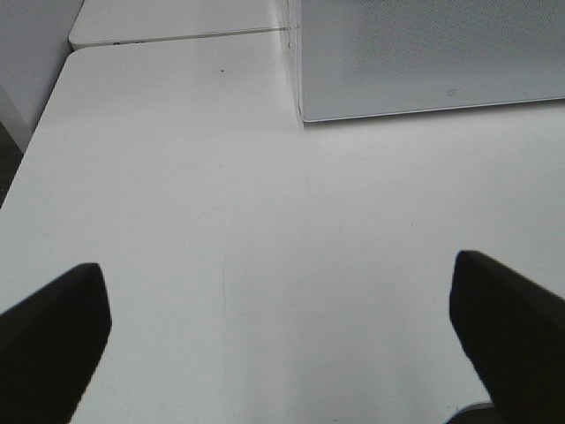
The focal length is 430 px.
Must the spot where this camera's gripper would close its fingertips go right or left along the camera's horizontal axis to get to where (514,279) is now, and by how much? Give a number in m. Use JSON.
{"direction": "right", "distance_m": 0.053}

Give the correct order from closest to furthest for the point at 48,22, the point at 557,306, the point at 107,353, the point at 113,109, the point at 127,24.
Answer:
1. the point at 557,306
2. the point at 107,353
3. the point at 113,109
4. the point at 48,22
5. the point at 127,24

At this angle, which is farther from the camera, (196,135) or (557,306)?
(196,135)

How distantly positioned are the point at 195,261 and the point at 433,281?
0.724 ft

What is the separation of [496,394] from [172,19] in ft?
2.524

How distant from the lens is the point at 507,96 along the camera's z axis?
20.49 inches

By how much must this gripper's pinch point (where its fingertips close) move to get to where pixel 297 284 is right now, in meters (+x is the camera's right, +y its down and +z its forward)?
(0.016, 0.052, 0.276)

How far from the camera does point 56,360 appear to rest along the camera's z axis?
96mm

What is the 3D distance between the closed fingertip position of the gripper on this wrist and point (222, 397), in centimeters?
25.4

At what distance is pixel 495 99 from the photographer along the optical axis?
1.711 feet

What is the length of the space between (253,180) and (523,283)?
15.76 inches

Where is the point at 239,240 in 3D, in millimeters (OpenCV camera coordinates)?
(-41, 48, 434)

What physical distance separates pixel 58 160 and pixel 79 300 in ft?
1.589

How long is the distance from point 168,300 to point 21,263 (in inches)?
6.29

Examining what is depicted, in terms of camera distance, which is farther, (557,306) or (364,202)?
(364,202)

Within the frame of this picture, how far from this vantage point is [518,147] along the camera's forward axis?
1.628 ft

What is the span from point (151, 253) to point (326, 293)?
0.175 metres

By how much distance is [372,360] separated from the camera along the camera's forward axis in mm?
348

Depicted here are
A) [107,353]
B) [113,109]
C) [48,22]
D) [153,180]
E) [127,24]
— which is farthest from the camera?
[127,24]

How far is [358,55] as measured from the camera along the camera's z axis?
0.462 meters

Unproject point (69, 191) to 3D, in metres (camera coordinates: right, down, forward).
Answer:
(-0.239, -0.002, 0.495)

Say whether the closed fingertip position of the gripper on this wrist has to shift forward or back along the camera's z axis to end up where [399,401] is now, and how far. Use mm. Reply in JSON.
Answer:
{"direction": "forward", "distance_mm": 206}

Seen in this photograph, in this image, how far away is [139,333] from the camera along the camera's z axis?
376 millimetres

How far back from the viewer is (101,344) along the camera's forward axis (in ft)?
0.385

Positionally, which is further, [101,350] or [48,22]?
[48,22]

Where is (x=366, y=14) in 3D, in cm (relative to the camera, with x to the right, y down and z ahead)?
(8.4, -17.4, 42.8)

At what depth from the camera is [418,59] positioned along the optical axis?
472mm
